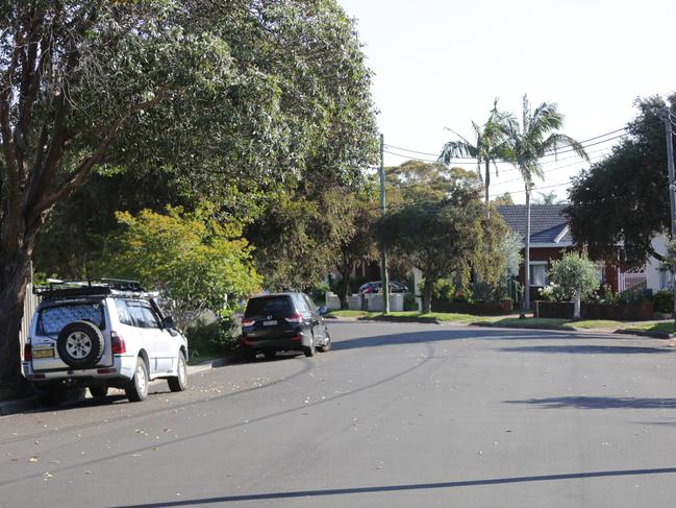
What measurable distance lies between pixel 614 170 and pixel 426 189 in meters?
36.2

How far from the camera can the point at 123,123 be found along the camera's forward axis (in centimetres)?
1783

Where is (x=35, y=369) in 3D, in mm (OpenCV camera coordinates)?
(-4925, 1885, 16156)

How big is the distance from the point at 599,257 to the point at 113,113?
111 feet

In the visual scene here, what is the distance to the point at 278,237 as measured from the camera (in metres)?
34.8

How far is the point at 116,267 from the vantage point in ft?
82.5

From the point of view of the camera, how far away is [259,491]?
8453mm

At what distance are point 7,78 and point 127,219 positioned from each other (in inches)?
322

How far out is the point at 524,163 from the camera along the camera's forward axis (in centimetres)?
5178

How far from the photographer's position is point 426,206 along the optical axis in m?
50.2

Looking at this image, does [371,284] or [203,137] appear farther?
[371,284]

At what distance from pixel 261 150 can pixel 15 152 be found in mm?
4706

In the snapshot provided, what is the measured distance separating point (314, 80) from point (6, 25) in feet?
17.7

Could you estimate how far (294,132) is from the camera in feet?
59.2

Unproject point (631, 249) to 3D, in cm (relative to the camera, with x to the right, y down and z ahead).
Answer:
(1334, -19, 4500)

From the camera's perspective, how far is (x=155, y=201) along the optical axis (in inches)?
1243

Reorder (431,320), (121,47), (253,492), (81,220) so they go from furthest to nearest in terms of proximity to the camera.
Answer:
1. (431,320)
2. (81,220)
3. (121,47)
4. (253,492)

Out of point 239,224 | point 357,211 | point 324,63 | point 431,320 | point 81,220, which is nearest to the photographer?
point 324,63

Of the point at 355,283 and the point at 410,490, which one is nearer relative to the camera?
the point at 410,490

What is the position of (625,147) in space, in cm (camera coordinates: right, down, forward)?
(1269, -469, 4375)

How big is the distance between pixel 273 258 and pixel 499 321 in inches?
563

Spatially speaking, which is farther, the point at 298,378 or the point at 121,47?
the point at 298,378

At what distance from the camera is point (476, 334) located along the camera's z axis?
36.0m
